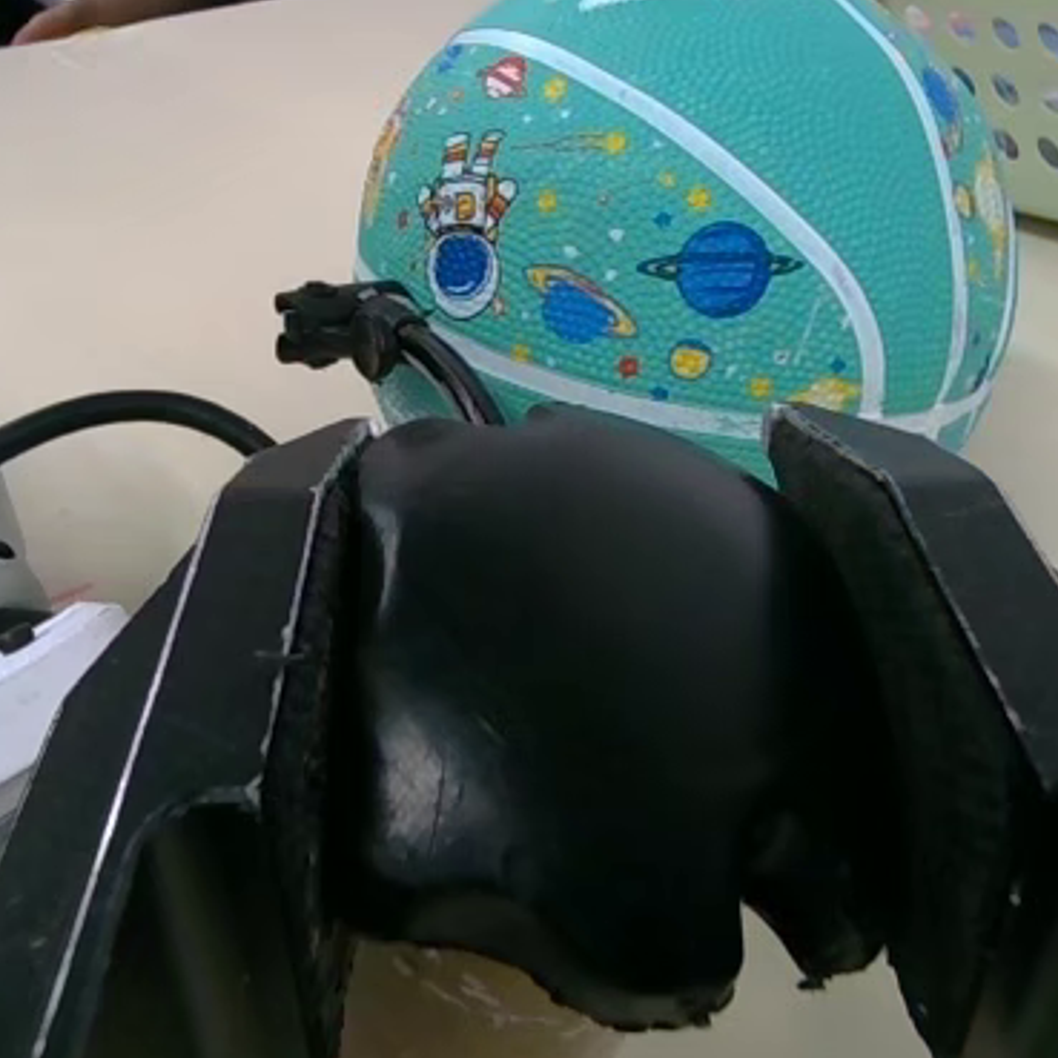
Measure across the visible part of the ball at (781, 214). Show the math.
Physical span ≈ 16.0 cm
Endpoints: (385, 127), (1014, 266)
Span in the image = sqrt((1014 - 385)^2 + (266 - 127)^2) = 644 px
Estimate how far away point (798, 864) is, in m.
0.07
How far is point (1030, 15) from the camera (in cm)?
46.0
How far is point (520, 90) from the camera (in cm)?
25.5
